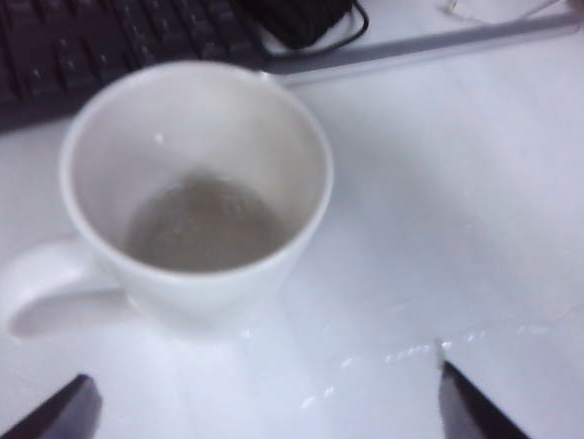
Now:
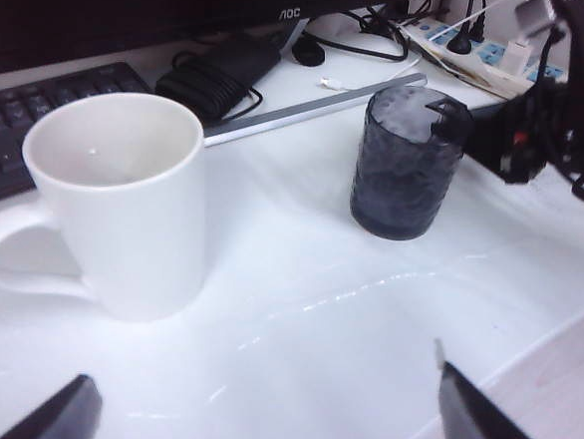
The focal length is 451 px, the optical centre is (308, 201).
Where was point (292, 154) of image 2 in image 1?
[397, 115]
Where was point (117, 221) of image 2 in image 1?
[193, 302]
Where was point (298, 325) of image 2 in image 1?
[383, 380]
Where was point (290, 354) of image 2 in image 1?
[370, 421]
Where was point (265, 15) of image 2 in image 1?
out of view
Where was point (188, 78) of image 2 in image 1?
out of view
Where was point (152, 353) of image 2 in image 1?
[206, 390]
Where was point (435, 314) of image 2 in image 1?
[550, 391]
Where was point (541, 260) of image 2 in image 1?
out of view
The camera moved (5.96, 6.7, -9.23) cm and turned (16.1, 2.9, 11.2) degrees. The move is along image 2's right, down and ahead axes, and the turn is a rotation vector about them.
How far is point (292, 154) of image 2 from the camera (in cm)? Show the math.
In image 1: (397, 115)
Lens distortion: small
With the camera's turn undone = (397, 115) rotated by (-16.1, -2.9, -11.2) degrees = (366, 229)
Parallax in y = 229 − 154 = 75 px
Pixels from centre = 229 − 201 = 28 px
Depth = (focal length × move down − pixels from centre × move ahead) / parallax = (451 × 6.7 − 28 × (-9.23)) / 75 = (3021.7 − (-258.44)) / 75 = 3280.14 / 75 = 43.7 cm
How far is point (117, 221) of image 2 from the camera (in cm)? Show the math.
In image 1: (193, 302)
Lens distortion: small
With the camera's turn undone = (193, 302) rotated by (-16.1, -2.9, -11.2) degrees = (191, 477)
Parallax in y = 477 − 221 = 256 px
Pixels from centre = 477 − 201 = 276 px
Depth = (focal length × move down − pixels from centre × move ahead) / parallax = (451 × 6.7 − 276 × (-9.23)) / 256 = (3021.7 − (-2547.48)) / 256 = 5569.18 / 256 = 21.8 cm
